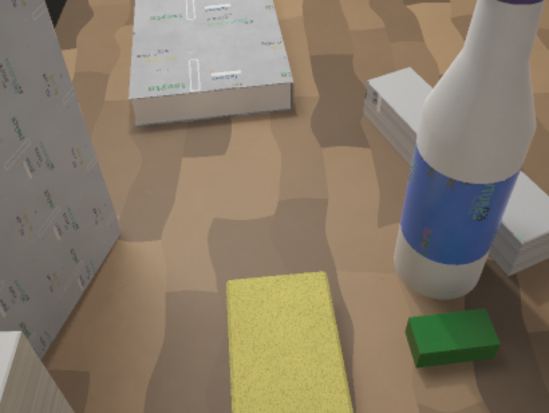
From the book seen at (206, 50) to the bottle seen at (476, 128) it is 323 millimeters.
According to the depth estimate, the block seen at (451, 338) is 370 millimeters from the camera.
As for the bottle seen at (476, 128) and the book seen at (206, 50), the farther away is the book.
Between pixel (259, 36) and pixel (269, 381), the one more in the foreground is pixel (269, 381).
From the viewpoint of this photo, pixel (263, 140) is 518 millimeters away.
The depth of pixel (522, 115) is 299 millimeters.
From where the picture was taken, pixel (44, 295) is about 373 millimeters away.
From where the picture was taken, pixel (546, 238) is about 401 millimeters away.
